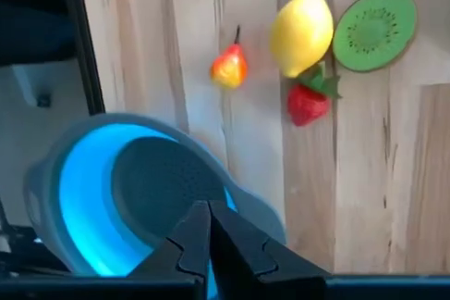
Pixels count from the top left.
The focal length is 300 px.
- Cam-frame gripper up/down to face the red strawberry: Up.
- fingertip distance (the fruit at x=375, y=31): 175 mm.
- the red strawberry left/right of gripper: Right.
